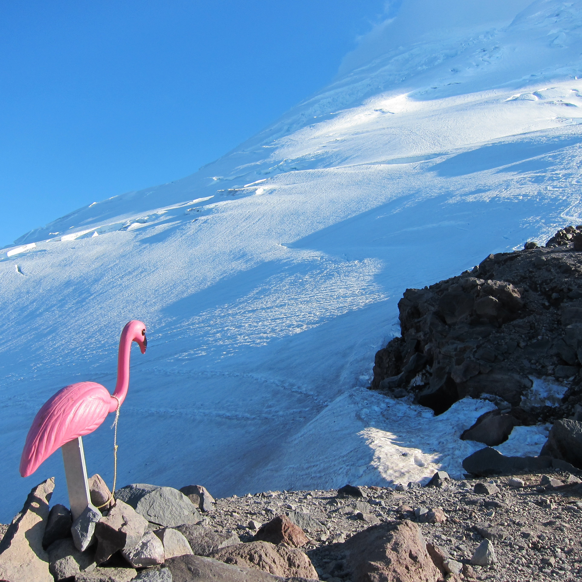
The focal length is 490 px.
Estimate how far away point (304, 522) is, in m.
4.094
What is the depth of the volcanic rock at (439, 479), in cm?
528.5
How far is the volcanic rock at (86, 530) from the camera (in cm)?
328.5
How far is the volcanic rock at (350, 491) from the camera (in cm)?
515.2
